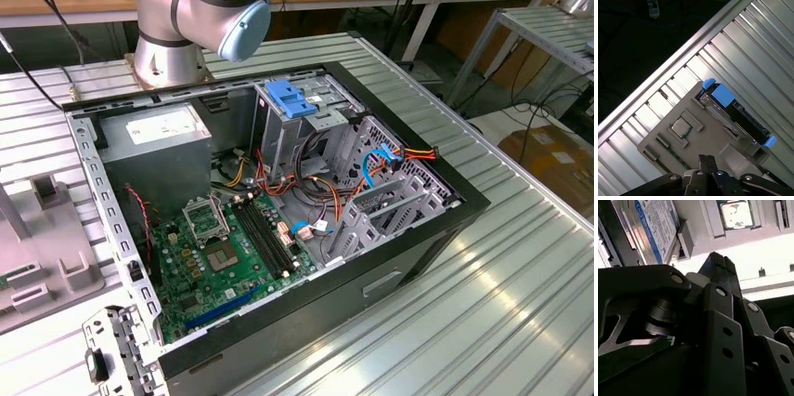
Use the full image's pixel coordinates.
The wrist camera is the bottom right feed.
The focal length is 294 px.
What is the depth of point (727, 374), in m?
0.076
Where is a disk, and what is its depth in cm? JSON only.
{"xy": [657, 212], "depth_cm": 26.7}
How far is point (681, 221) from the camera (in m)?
0.342
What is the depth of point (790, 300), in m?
1.325
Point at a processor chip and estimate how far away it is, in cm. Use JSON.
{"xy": [735, 212], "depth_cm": 32.6}
